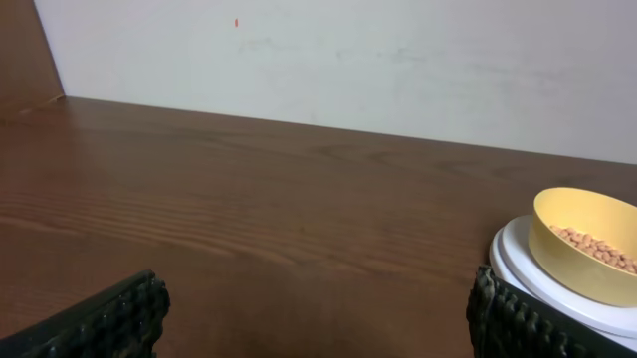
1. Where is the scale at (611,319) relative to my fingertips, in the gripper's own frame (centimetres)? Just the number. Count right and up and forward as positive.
+22.9, -13.8, +10.8
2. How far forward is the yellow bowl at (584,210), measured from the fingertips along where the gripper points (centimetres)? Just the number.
20.4
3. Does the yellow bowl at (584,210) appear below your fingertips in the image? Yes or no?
no
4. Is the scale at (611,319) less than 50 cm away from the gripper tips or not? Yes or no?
yes
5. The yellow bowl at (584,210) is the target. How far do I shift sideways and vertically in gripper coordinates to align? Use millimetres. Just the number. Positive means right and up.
+265, -97
